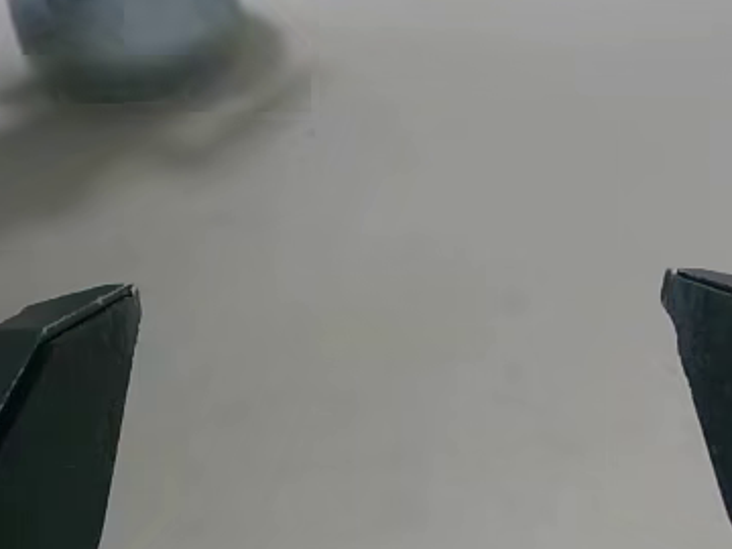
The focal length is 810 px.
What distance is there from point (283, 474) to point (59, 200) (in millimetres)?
126

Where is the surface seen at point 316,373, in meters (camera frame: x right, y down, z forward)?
(-0.013, 0.025, 0.207)

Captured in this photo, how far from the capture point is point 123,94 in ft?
0.966

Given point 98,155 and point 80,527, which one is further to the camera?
point 98,155

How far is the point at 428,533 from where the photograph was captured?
17.7 centimetres

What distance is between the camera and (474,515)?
180mm

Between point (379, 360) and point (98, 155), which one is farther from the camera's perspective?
point (98, 155)

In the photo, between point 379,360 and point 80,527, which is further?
point 379,360

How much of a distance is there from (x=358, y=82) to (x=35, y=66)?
0.129m

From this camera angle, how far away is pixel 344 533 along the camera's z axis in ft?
0.582

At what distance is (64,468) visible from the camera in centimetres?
7.5

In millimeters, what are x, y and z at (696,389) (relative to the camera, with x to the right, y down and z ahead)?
(40, 14, 101)

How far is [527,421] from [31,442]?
0.480 feet

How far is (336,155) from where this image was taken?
26.8cm

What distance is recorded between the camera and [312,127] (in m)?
0.279

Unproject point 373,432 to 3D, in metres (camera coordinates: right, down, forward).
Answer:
(0.002, 0.038, 0.195)

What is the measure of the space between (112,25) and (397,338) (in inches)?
6.40

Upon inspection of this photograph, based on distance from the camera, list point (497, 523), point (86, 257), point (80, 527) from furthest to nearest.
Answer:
point (86, 257) > point (497, 523) > point (80, 527)

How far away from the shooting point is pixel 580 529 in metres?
0.178

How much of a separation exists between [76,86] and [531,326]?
0.193 m

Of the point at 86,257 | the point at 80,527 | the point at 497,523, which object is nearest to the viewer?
the point at 80,527

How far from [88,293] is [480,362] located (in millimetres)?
129

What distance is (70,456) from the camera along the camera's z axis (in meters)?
0.077
